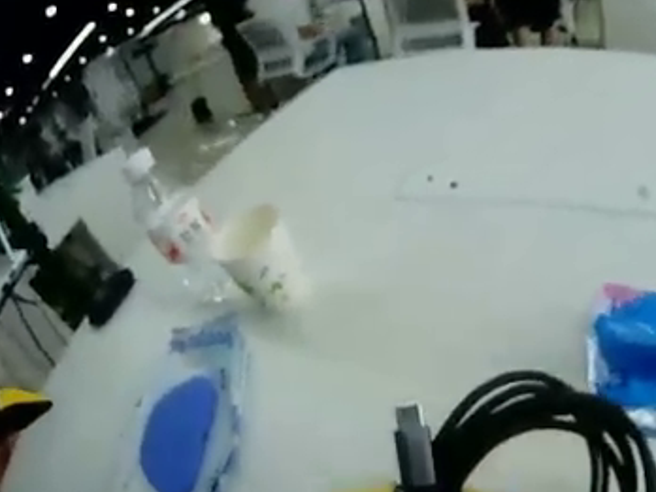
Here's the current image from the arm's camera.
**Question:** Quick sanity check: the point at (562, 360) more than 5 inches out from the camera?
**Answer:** Yep.

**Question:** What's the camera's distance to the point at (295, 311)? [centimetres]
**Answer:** 35.1 centimetres.

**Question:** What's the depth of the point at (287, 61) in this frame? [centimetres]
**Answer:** 267.0 centimetres.

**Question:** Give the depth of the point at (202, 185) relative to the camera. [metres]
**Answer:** 0.712 metres.

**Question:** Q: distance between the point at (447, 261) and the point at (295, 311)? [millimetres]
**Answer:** 140 millimetres.

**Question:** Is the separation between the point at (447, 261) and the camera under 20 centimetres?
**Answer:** Nope.

